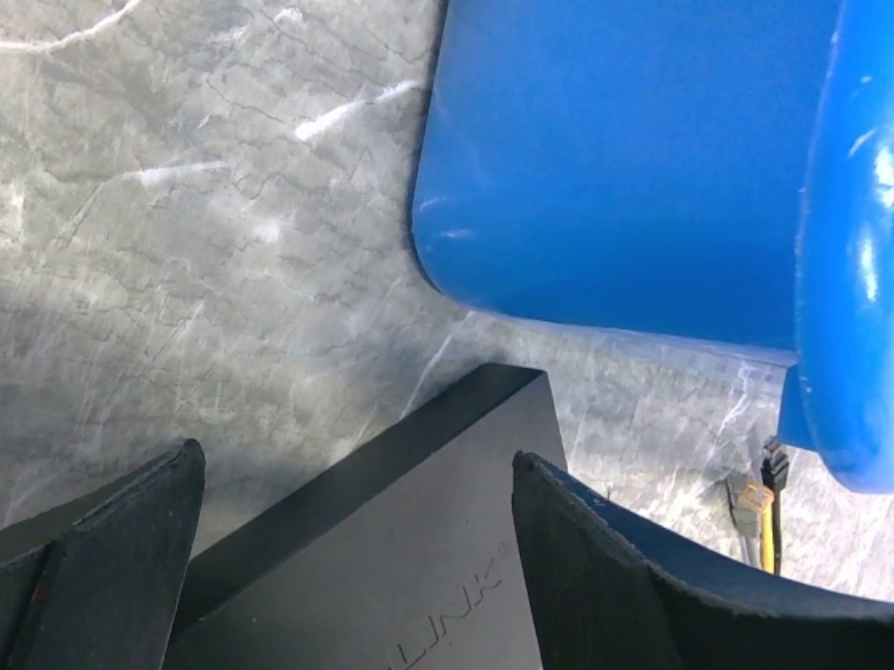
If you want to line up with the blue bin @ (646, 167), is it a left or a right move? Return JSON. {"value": "right"}
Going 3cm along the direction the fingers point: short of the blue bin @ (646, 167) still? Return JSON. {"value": false}
